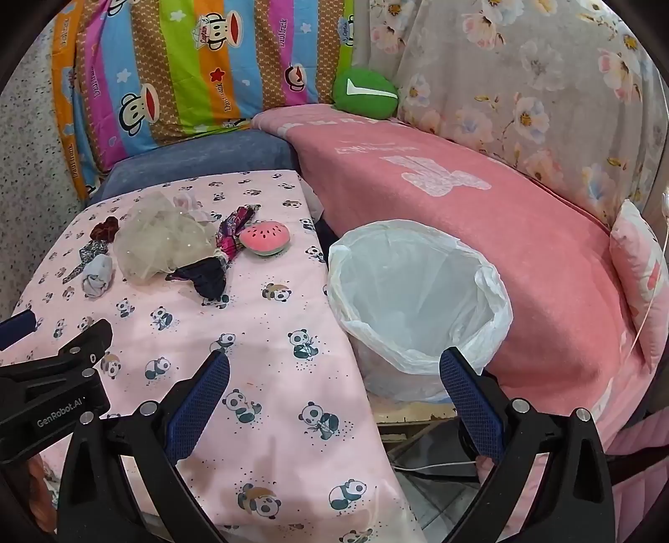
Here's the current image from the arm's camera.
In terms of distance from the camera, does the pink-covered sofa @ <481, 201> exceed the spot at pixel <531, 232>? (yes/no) yes
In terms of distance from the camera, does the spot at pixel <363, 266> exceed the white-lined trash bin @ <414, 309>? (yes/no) no
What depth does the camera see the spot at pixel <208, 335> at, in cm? 25.6 cm
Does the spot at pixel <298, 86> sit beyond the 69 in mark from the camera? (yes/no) no
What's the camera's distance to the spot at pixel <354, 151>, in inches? 24.6 in
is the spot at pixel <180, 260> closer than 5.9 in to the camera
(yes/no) no
